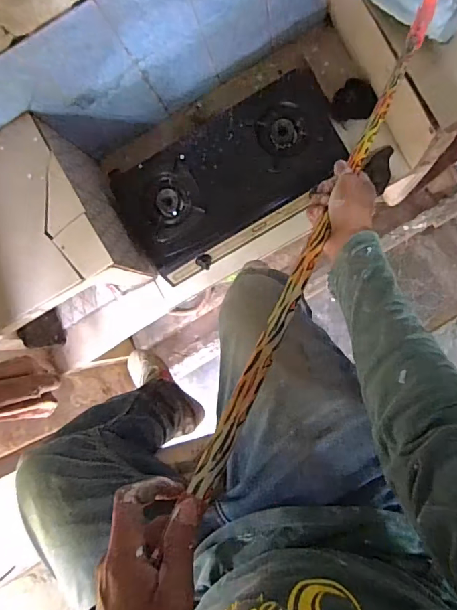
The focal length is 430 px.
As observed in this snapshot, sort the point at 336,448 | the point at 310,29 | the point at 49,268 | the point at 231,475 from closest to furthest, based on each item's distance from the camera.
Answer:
1. the point at 336,448
2. the point at 231,475
3. the point at 49,268
4. the point at 310,29

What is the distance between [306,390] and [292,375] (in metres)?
0.02

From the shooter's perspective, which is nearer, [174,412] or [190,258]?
[174,412]

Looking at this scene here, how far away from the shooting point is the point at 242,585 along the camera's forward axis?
0.41 metres

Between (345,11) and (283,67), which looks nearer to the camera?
(345,11)

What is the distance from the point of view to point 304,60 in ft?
4.79

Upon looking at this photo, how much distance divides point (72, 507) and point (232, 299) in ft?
1.07

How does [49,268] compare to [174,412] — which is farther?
[49,268]

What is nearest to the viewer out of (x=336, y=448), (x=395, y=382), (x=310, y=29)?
(x=395, y=382)

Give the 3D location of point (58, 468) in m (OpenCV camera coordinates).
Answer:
(-0.218, 0.213, 0.584)

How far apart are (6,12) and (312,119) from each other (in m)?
0.83

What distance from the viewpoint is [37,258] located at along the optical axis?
1.20 m

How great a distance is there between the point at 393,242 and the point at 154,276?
2.697ft

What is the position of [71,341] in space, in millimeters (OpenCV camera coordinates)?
(-531, 127, 1543)

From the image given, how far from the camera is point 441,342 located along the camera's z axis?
0.54 m

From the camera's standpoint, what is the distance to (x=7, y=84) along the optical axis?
3.577 ft

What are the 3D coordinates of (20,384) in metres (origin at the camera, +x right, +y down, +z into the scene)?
(-0.493, 0.191, 1.089)

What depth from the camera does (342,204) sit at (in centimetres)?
48.3

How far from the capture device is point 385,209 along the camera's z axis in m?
1.92

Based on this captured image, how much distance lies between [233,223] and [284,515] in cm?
106.4

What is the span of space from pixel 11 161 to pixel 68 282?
1.151ft

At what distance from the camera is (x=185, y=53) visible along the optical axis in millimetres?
1265

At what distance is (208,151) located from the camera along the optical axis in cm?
137.0
